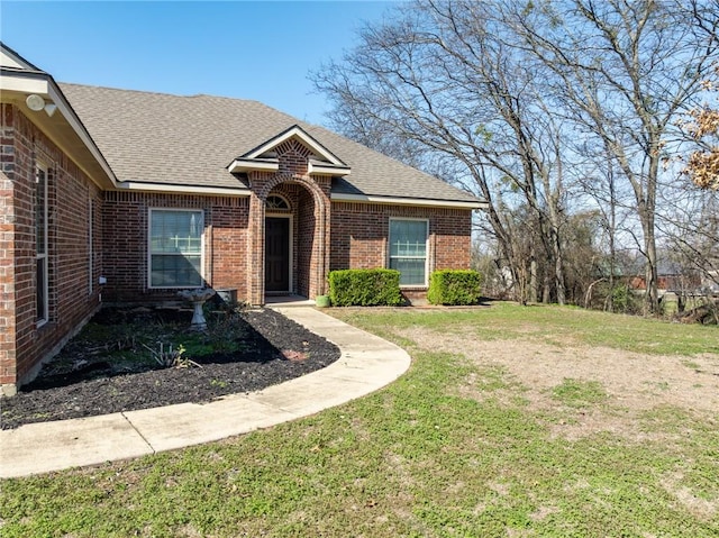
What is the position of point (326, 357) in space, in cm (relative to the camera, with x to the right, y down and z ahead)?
(-46, 122, 704)

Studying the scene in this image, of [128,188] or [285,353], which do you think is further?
[128,188]

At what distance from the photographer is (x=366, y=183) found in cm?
1441

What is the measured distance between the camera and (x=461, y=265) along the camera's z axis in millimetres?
15312

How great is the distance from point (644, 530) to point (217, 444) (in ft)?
9.46

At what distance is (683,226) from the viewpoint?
15555 mm

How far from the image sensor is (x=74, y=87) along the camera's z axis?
50.0 ft

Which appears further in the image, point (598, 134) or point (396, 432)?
point (598, 134)

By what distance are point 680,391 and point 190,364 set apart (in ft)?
19.2

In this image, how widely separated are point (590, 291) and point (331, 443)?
18.6 meters

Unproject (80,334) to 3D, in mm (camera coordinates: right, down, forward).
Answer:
(-4436, 1035, 8117)

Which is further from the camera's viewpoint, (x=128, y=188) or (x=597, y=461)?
(x=128, y=188)

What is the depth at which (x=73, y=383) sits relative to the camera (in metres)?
5.26

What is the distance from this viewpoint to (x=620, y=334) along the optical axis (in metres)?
10.3

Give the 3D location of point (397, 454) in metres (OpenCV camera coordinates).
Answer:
(0.28, 1.40, 3.86)

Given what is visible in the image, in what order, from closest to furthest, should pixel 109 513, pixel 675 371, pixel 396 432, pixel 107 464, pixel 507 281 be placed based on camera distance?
pixel 109 513, pixel 107 464, pixel 396 432, pixel 675 371, pixel 507 281

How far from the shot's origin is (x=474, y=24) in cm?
1944

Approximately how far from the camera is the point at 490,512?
307cm

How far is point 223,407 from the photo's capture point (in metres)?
4.78

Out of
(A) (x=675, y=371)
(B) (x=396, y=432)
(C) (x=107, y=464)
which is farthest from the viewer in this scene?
(A) (x=675, y=371)

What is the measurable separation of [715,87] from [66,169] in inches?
358

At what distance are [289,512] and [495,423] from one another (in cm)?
227

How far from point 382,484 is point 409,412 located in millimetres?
1459
